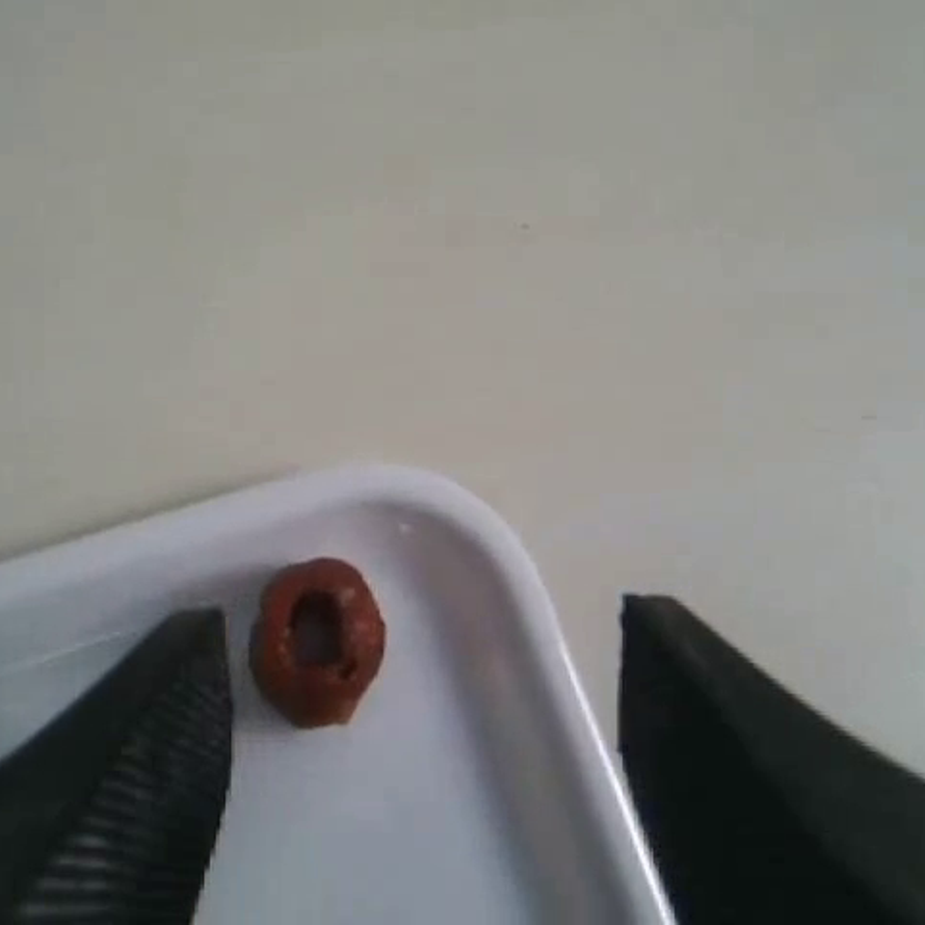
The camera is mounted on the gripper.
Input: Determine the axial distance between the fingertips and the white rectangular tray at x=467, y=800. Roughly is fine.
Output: 1 in or so.
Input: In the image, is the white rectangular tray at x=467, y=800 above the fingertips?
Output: No.
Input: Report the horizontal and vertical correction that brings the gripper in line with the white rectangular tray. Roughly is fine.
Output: You'd go 0 in to the right and 2 in down.
